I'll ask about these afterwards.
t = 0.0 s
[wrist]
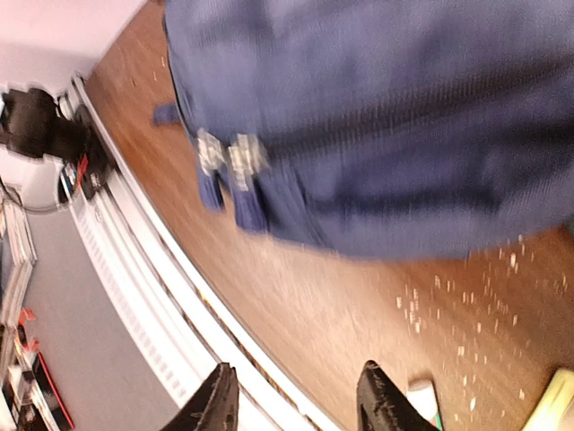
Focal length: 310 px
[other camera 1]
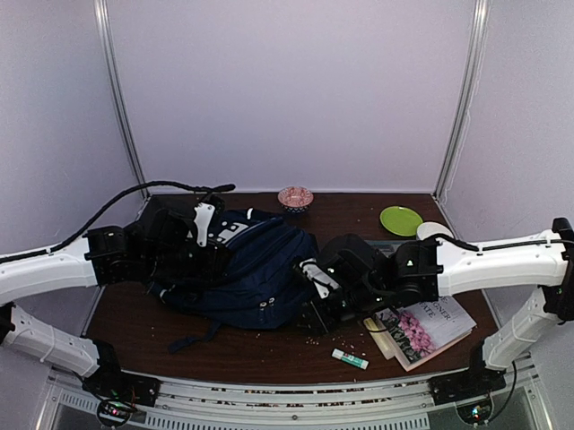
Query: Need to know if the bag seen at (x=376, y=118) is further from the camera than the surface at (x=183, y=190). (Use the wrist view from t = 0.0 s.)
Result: nope
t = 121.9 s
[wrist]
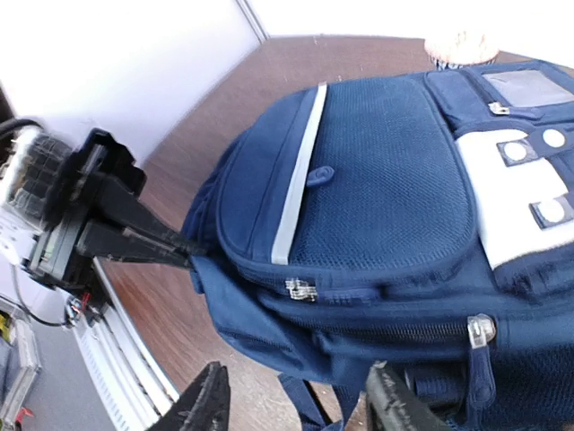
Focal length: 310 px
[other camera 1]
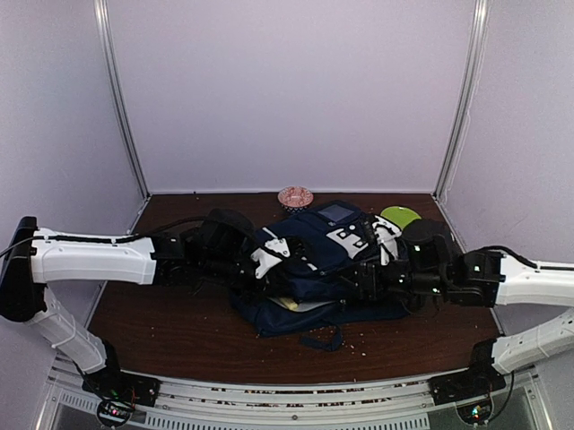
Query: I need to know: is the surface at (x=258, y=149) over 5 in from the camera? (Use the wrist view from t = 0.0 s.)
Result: nope
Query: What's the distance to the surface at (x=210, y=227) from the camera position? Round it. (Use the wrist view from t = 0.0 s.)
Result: roughly 11 in
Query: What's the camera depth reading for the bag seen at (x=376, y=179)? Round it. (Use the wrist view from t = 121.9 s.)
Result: roughly 7 in
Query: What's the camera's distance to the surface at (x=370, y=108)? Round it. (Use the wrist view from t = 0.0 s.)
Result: roughly 3 in
